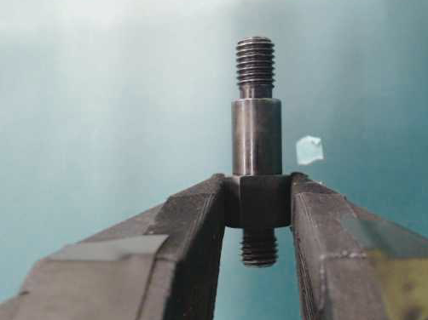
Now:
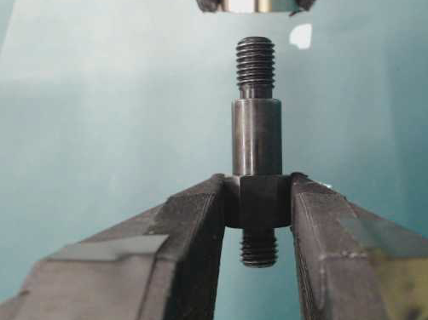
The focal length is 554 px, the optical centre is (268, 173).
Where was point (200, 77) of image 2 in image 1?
[183, 26]
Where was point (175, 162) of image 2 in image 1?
[158, 117]
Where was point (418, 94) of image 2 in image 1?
[410, 41]
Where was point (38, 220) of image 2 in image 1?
[18, 178]
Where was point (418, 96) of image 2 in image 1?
[410, 44]
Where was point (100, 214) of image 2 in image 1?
[82, 171]
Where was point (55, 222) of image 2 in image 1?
[36, 180]
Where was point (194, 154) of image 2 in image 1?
[178, 108]
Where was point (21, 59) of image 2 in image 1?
out of view
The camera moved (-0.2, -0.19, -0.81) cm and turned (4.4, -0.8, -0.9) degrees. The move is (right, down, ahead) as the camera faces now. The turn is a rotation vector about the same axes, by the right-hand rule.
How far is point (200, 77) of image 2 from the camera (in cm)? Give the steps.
In image 1: (183, 26)
Lens distortion: small
Without the rotation = (183, 26) rotated by (-4.4, 0.8, 0.9) degrees = (194, 70)
Parallax in y = 70 - 77 = -7 px, too small to triangulate
Estimated depth ≈ 29.1 cm
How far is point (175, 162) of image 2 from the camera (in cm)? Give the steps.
In image 1: (158, 117)
Lens distortion: small
Without the rotation = (158, 117) rotated by (-4.4, 0.8, 0.9) degrees = (167, 158)
Parallax in x = 167 - 175 = -8 px, too small to triangulate
Estimated depth ≈ 27.4 cm
